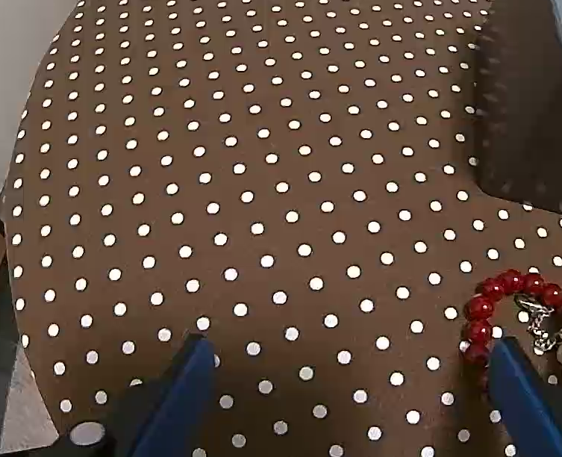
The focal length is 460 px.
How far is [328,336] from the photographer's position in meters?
0.13

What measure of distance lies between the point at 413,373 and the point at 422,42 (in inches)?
5.71

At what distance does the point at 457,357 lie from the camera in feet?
0.41

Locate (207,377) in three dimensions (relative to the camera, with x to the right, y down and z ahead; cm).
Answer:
(-1.9, 3.6, 10.7)

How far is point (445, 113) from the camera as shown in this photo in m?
0.17

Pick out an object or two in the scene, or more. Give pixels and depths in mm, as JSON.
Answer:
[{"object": "tablecloth", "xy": [277, 116], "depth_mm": 167}]

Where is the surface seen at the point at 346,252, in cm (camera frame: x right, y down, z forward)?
(2.0, 0.7, 14.2)

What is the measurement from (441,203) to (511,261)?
3.2 cm

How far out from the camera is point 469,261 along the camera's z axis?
0.14 meters

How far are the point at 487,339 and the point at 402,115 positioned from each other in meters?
0.09

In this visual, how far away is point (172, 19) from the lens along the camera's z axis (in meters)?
0.19

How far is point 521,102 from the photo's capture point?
119 mm

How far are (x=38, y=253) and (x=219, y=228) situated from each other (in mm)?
64

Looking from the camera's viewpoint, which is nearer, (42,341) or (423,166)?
(42,341)

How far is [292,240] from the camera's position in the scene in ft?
0.47

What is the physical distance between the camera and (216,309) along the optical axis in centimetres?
13.4

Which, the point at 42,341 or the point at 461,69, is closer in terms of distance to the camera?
the point at 42,341

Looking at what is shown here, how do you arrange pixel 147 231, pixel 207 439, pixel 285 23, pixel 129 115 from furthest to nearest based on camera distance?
pixel 285 23 > pixel 129 115 > pixel 147 231 > pixel 207 439
